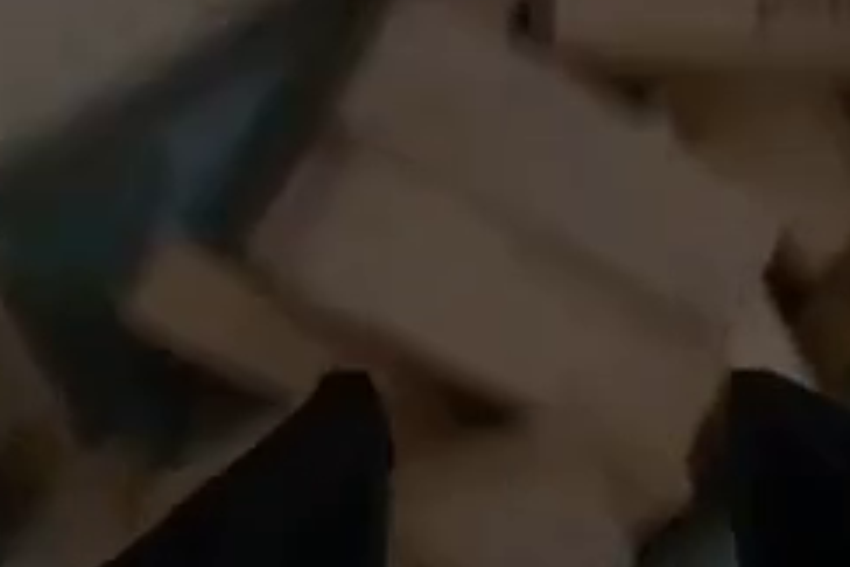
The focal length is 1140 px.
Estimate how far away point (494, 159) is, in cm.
17.5
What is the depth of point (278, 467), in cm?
7.9
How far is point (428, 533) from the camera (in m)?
0.182
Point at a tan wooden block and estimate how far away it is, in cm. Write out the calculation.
Location: (463, 106)
Edge pixels: (526, 229), (600, 94)
Span in the image = sqrt((600 - 526)^2 + (229 - 94)^2) = 154 px
Real span: about 2.4 cm
Depth = focal length * real span / span in the image = 1140 * 2.4 / 154 = 17.8 cm
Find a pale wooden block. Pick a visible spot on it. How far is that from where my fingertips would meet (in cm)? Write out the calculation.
Where the fingertips would meet: pixel (564, 419), depth: about 11.0 cm
Pale wooden block: pixel (463, 292), depth: about 17.5 cm
Ahead = object depth - fingertip depth = 17.5 - 11.0 = 6.5 cm
Right of the fingertips: about -0.9 cm
Down from the fingertips: about -0.8 cm
Straight-line distance = sqrt(ahead^2 + right^2 + down^2) = sqrt(6.5^2 + (-0.9)^2 + (-0.8)^2) = 6.6 cm
